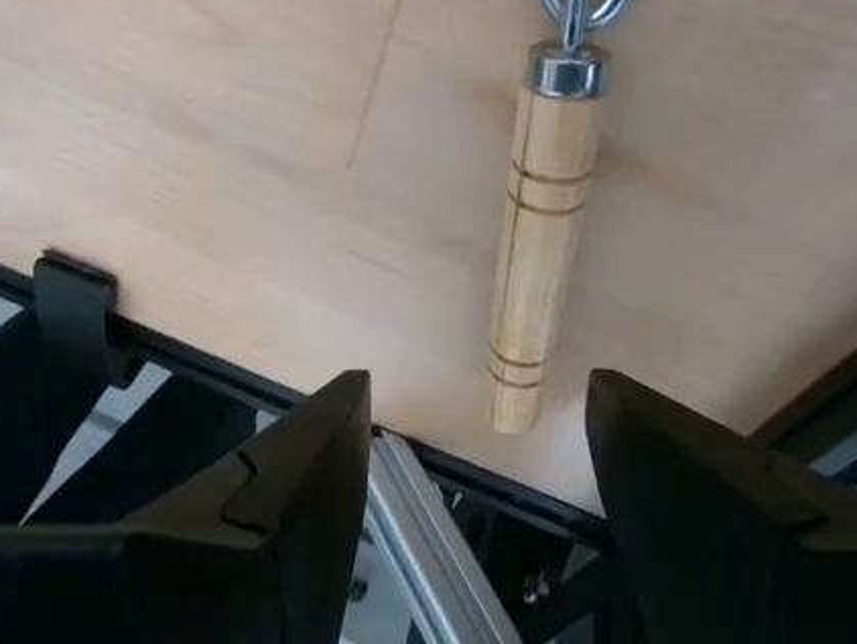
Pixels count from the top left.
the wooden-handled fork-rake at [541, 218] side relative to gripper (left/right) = right
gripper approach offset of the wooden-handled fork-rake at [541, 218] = 3 cm
